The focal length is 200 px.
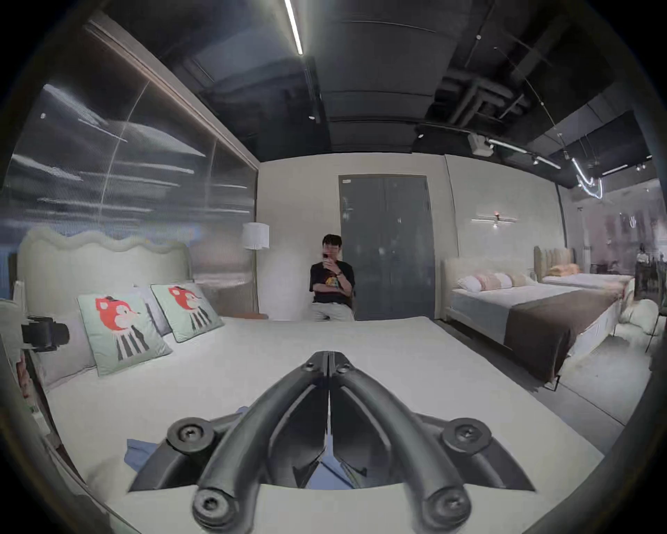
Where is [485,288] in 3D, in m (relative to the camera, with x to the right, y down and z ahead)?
(2.013, 0.273, 2.119)

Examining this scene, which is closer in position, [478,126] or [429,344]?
[429,344]

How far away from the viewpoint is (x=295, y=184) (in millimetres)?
2973

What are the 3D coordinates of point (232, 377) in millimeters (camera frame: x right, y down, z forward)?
(-365, 397, 586)

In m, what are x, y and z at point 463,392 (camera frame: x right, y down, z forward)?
(0.391, 0.373, 0.433)

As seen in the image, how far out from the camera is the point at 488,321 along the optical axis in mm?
1561

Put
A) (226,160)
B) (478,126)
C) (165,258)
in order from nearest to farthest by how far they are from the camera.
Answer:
(165,258) < (226,160) < (478,126)

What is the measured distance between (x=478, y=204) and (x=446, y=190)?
66.3 centimetres

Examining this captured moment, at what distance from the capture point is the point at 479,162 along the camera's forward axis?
2668mm

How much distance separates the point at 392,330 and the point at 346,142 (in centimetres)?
280.0

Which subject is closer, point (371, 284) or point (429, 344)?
point (429, 344)

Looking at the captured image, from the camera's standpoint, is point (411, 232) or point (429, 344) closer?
point (429, 344)

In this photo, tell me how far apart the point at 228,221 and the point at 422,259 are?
2.81m

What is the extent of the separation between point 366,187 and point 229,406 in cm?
307.5

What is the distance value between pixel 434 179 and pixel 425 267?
147.4cm

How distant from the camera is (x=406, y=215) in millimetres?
2847

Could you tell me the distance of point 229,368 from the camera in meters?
0.65

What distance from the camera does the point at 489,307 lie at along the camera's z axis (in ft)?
5.20

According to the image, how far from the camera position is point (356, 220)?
290.9cm

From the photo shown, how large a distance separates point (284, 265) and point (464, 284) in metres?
2.66

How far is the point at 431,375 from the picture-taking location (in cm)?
57.1

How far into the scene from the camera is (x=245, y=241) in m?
2.21

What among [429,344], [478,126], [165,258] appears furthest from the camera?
[478,126]
